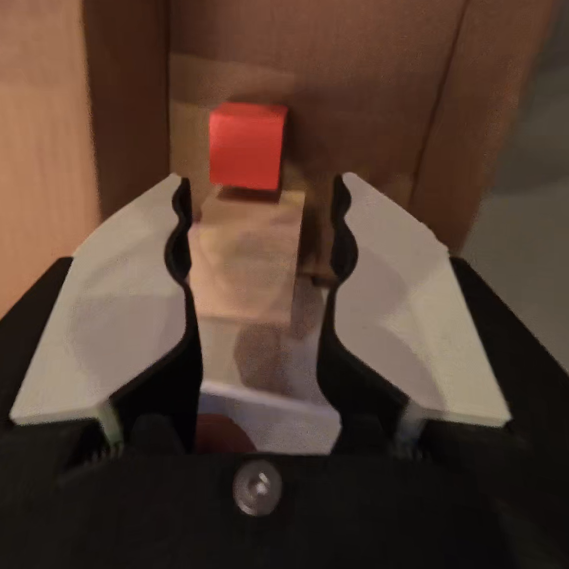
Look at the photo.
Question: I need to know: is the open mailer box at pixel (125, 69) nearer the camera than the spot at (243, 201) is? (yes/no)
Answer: Yes.

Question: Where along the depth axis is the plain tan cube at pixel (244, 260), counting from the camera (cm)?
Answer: Approx. 14.1cm.

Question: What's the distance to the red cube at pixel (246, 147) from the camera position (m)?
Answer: Approx. 0.128m.

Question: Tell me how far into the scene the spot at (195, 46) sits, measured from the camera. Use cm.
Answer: Approx. 13.2cm.

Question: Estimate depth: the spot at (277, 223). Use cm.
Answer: Approx. 14.0cm.

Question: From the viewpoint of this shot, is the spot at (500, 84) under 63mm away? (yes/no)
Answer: No.

